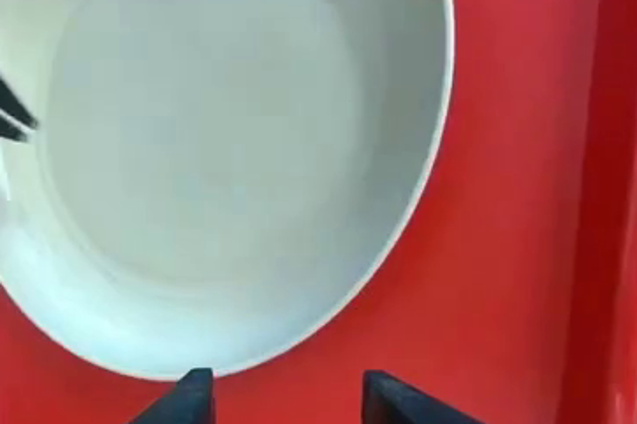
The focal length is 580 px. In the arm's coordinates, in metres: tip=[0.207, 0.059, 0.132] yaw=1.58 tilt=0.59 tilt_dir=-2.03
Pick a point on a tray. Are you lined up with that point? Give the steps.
Tray: at (500, 312)
Spot straight below the gripper: (450, 308)
Gap right in the picture ≈ 0.018 m
Gap up in the picture ≈ -0.001 m
Picture right, in the arm's axes = (cos(yaw), sin(yaw)) = (cos(1.58), sin(1.58)) = (-0.009, 1.000)
Picture up, in the arm's axes = (-sin(yaw), cos(yaw)) = (-1.000, -0.009)
Move = gap right × picture right + gap up × picture up = 0.018 × (-0.009, 1.000) + (-0.001) × (-1.000, -0.009) = (0.001, 0.018) m
Target = tip + move = (0.207, 0.059) + (0.001, 0.018) = (0.208, 0.077) m
Length of the move = √(0.001² + 0.018²) = 0.018 m
Lined up (within 0.02 m)? 0.018 < 0.02, so yes
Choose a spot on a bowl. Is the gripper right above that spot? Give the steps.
Bowl: at (190, 215)
Spot straight below the gripper: (450, 308)
Gap right in the picture ≈ -0.120 m
Gap up in the picture ≈ 0.038 m
Picture right, in the arm's axes = (cos(yaw), sin(yaw)) = (cos(1.58), sin(1.58)) = (-0.009, 1.000)
Picture up, in the arm's axes = (-sin(yaw), cos(yaw)) = (-1.000, -0.009)
Move = gap right × picture right + gap up × picture up = -0.120 × (-0.009, 1.000) + 0.038 × (-1.000, -0.009) = (-0.037, -0.120) m
Target = tip + move = (0.207, 0.059) + (-0.037, -0.120) = (0.170, -0.061) m
Length of the move = √((-0.037)² + (-0.120)²) = 0.126 m
Lined up (within 0.02 m)? 0.126 ≥ 0.02, so no
